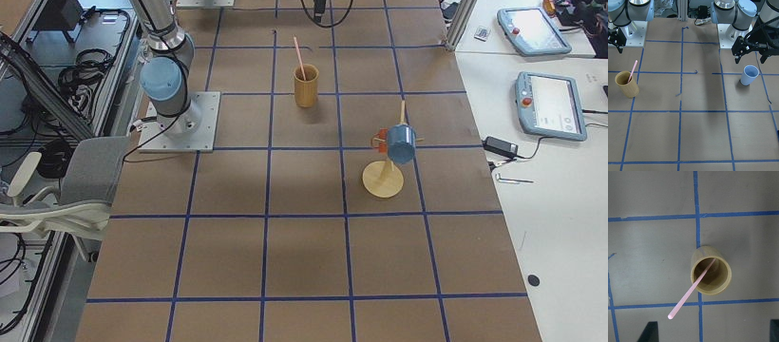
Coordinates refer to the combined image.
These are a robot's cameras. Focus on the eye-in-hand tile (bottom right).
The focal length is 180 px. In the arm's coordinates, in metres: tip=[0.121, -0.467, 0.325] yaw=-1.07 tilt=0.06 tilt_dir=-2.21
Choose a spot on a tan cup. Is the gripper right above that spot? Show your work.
Tan cup: pixel (711, 276)
Going straight down, the gripper lands at: (700, 260)
Gap right in the image ≈ 0.025 m
Gap up in the image ≈ -0.038 m
Image right, in the arm's axes = (cos(yaw), sin(yaw)) = (cos(-1.07), sin(-1.07)) = (0.480, -0.877)
Image up, in the arm's axes = (-sin(yaw), cos(yaw)) = (0.877, 0.480)
Move = gap right × image right + gap up × image up = 0.025 × (0.480, -0.877) + (-0.038) × (0.877, 0.480) = (-0.021, -0.040) m
Goal = tip + move = (0.121, -0.467) + (-0.021, -0.040) = (0.100, -0.507) m
Length of the move = √((-0.021)² + (-0.040)²) = 0.045 m
Lined up (within 0.02 m)? 0.045 ≥ 0.02, so no
